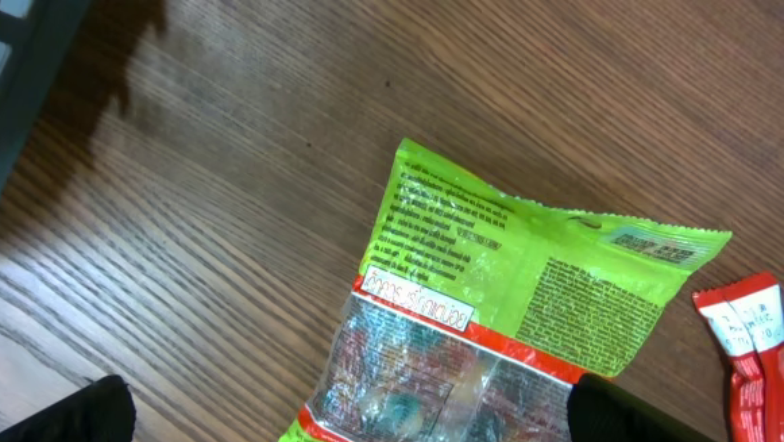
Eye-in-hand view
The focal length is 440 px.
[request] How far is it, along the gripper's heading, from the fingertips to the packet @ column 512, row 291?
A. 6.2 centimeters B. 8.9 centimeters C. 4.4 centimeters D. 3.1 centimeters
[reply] B
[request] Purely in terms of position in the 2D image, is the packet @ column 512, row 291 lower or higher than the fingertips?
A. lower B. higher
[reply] B
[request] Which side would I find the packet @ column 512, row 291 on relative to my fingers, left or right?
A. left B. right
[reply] B
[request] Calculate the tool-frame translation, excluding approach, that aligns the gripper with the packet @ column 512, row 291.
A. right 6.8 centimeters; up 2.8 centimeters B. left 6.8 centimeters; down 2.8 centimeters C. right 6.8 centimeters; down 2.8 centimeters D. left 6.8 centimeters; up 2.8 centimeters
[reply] C
